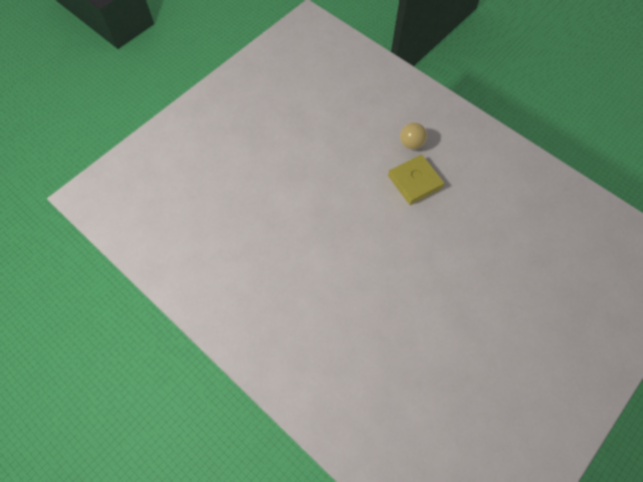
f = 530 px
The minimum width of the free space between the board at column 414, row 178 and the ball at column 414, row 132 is 15 millimeters.
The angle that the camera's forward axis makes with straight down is 26 deg.
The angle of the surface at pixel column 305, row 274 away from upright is 90 deg.
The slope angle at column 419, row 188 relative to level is 1 deg.
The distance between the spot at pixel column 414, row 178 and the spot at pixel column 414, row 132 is 87 millimeters.
